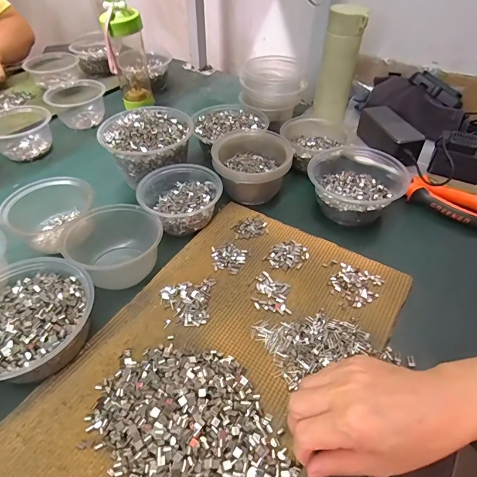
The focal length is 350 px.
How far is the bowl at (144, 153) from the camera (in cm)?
57.2
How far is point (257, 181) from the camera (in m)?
0.500
